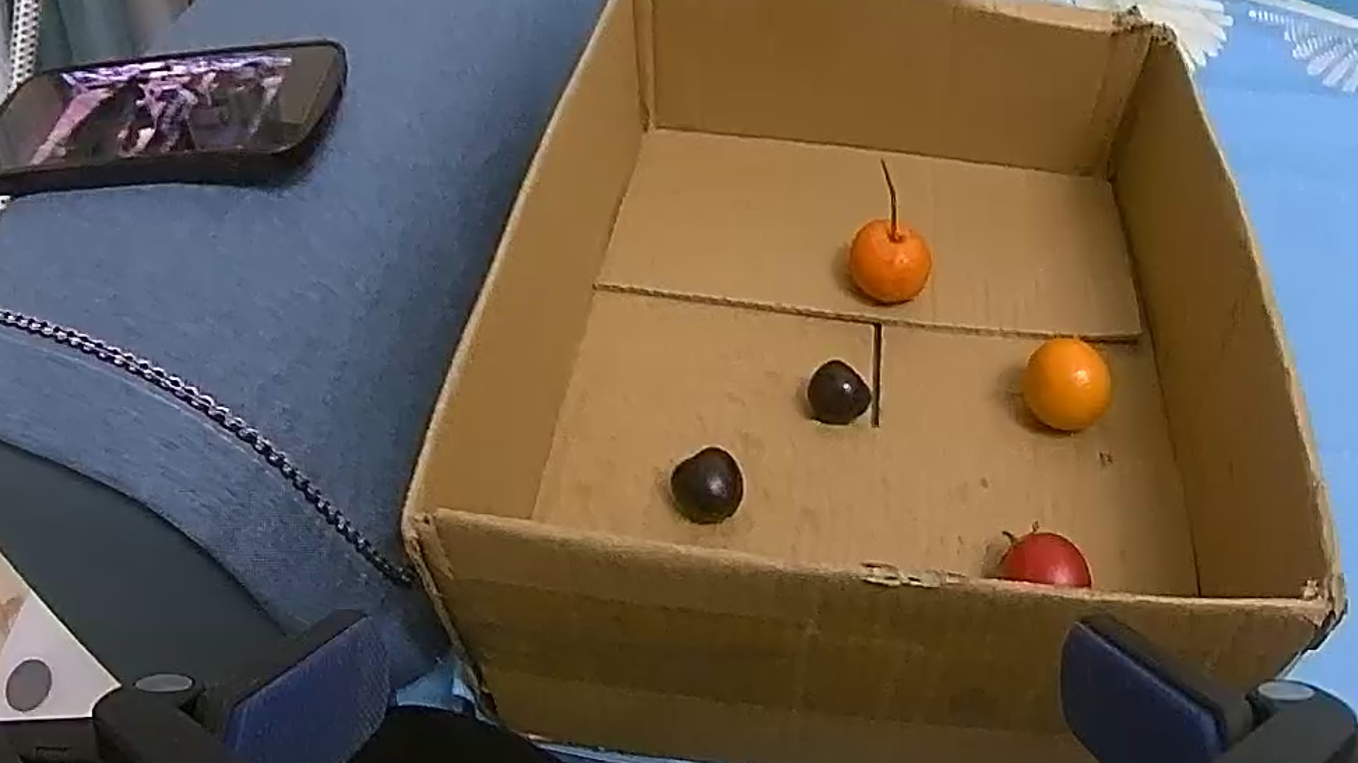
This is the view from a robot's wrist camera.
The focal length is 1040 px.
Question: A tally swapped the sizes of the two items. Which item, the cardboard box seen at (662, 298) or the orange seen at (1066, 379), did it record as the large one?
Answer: the orange

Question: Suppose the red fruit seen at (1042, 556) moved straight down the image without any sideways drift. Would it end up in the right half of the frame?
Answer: yes

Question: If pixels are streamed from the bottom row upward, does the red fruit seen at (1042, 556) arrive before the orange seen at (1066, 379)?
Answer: yes

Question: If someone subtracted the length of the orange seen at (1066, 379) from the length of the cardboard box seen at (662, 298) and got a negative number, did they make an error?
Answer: yes

